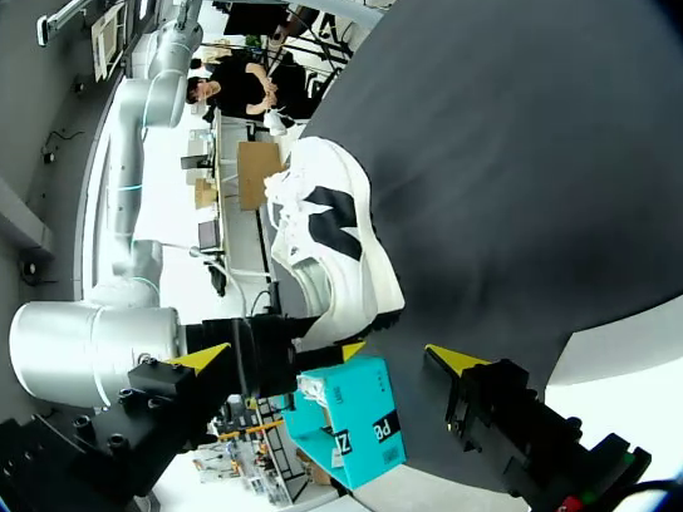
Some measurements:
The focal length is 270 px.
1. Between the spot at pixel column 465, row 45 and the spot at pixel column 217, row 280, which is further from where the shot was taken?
The spot at pixel column 217, row 280 is farther.
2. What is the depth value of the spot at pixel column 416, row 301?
Looks like 18.0 in.
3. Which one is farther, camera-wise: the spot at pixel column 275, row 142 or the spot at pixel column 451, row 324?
Farther: the spot at pixel column 275, row 142
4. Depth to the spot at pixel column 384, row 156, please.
Depth: 19.1 in.
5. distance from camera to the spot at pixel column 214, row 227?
Around 118.0 in.
